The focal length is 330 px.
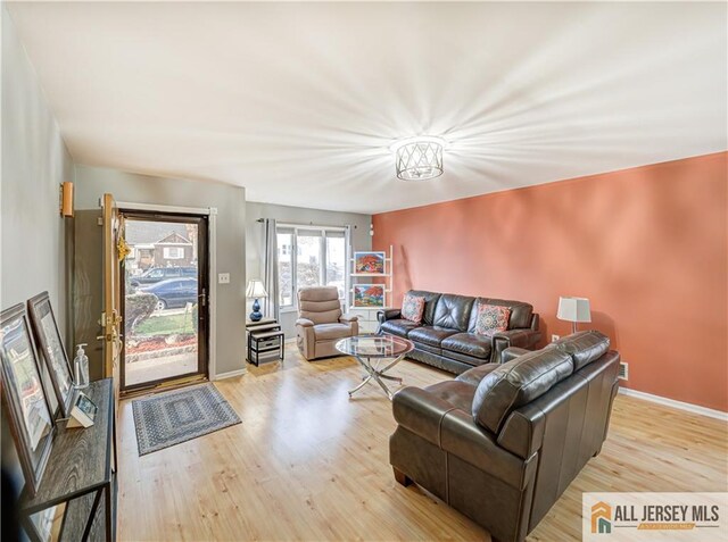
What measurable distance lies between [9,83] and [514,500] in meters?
2.88

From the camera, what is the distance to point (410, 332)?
483 centimetres

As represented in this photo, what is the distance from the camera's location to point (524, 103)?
2.04 metres

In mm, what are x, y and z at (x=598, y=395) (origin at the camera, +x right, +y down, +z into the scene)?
(1548, 824, 2172)

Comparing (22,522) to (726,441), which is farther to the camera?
(726,441)

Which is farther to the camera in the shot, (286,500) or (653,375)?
(653,375)

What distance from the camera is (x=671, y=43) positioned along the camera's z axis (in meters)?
1.51

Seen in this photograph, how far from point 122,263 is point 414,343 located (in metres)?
3.71

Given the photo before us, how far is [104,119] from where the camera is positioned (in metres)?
2.28

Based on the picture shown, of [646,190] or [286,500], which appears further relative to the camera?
[646,190]

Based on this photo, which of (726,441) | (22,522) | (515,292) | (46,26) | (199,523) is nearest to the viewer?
(22,522)

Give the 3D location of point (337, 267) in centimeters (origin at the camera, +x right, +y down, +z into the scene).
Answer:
(-54, -7, 663)

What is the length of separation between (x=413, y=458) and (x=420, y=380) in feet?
6.90

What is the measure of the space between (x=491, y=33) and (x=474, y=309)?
3819 millimetres

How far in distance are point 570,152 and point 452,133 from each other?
1319 mm

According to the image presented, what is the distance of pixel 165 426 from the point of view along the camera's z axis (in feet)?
9.70

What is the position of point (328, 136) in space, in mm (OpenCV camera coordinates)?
(-281, -1054, 2588)

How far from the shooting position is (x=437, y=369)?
14.8 feet

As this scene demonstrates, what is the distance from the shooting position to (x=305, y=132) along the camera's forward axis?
2498 mm

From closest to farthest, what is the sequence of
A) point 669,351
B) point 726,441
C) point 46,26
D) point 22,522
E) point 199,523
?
point 22,522, point 46,26, point 199,523, point 726,441, point 669,351

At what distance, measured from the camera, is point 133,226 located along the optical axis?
12.3 feet

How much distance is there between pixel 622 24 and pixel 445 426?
2.05 m

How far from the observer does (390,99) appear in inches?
78.2
